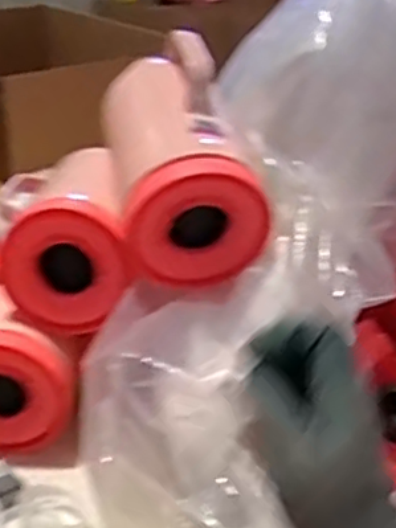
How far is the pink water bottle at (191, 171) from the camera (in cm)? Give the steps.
Endpoints: (134, 61), (220, 282)
Real size ≈ 22.7 cm
Size in the image = √((220 − 134)² + (282 − 61)²) = 237 px
Focal length ≈ 780 px
Depth = focal length × real size / size in the image = 780 × 22.7 / 237 = 74.7 cm
